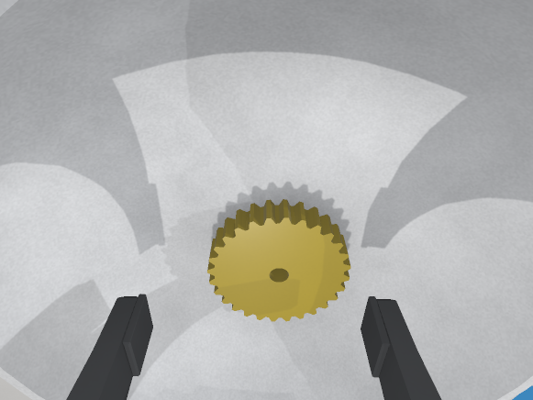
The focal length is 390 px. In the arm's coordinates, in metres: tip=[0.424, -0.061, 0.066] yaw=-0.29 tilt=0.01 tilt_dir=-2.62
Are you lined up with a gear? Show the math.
Gear: at (274, 248)
Where the gripper would land: (258, 277)
Error right in the image ~ 0.005 m
Error up in the image ~ 0.013 m
Image right, in the arm's axes = (cos(yaw), sin(yaw)) = (cos(-0.29), sin(-0.29)) = (0.958, -0.286)
Image up, in the arm's axes = (-sin(yaw), cos(yaw)) = (0.286, 0.958)
Move = error right * image right + error up * image up = 0.005 * (0.958, -0.286) + 0.013 * (0.286, 0.958) = (0.009, 0.011) m
New position = tip + move = (0.424, -0.061) + (0.009, 0.011) = (0.433, -0.050) m
Length of the move = sqrt(0.009**2 + 0.011**2) = 0.014 m
Lined up (within 0.02 m)? 0.014 < 0.02, so yes
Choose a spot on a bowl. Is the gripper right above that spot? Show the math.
Bowl: at (234, 127)
Where the gripper would land: (258, 277)
Error right in the image ~ -0.008 m
Error up in the image ~ 0.047 m
Image right, in the arm's axes = (cos(yaw), sin(yaw)) = (cos(-0.29), sin(-0.29)) = (0.958, -0.286)
Image up, in the arm's axes = (-sin(yaw), cos(yaw)) = (0.286, 0.958)
Move = error right * image right + error up * image up = -0.008 * (0.958, -0.286) + 0.047 * (0.286, 0.958) = (0.006, 0.047) m
New position = tip + move = (0.424, -0.061) + (0.006, 0.047) = (0.430, -0.014) m
Length of the move = sqrt(0.006**2 + 0.047**2) = 0.047 m
Lined up (within 0.02 m)? 0.047 >= 0.02, so no
